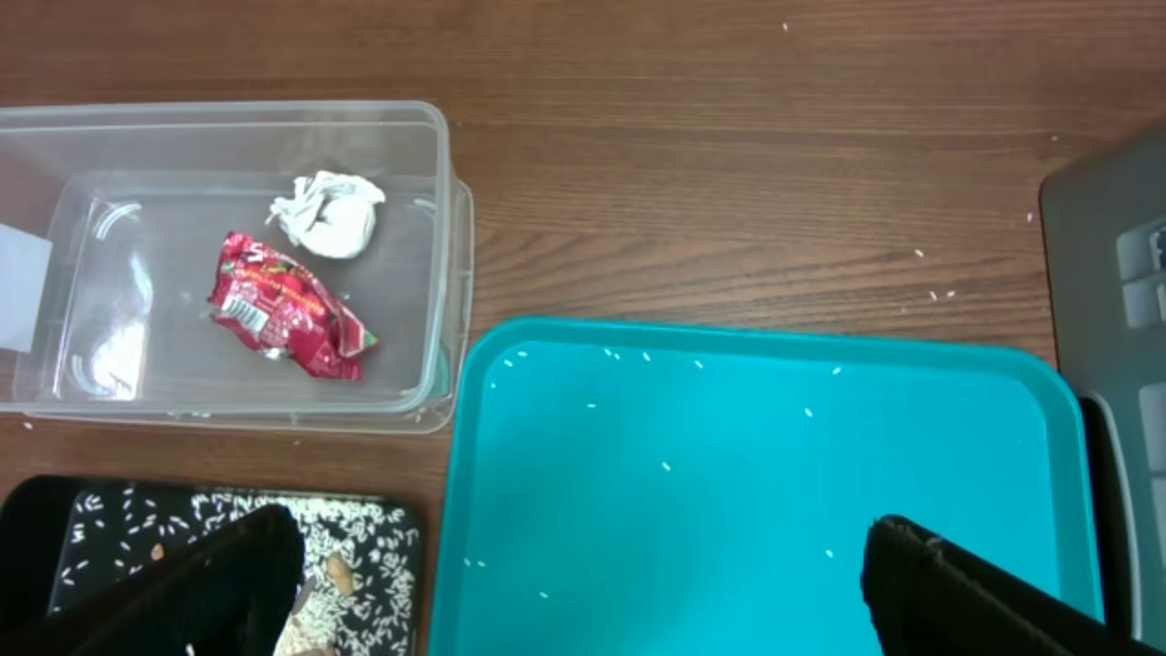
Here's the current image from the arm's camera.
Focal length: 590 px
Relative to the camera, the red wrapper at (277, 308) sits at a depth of 16.0 inches.
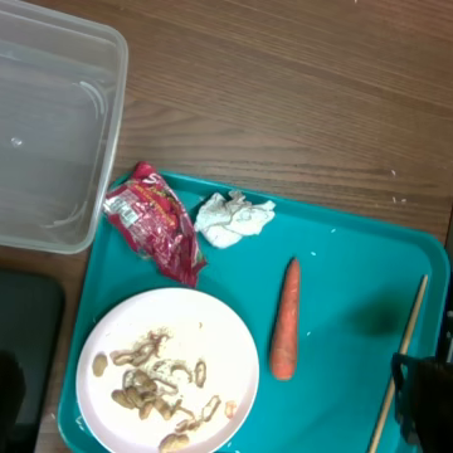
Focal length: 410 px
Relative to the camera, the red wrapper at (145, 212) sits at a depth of 16.1 inches.
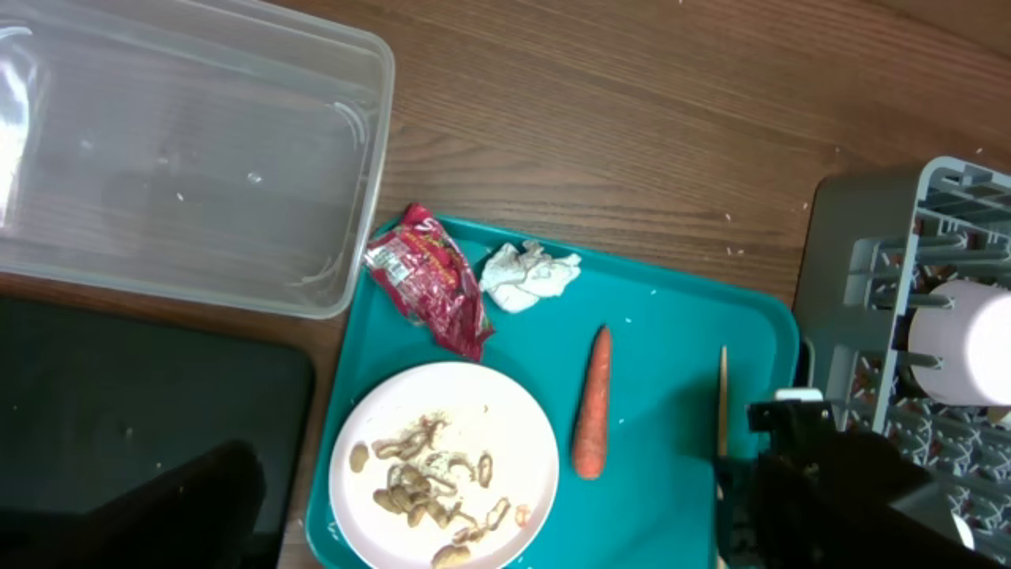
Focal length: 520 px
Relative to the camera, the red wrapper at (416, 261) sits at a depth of 16.0 inches.
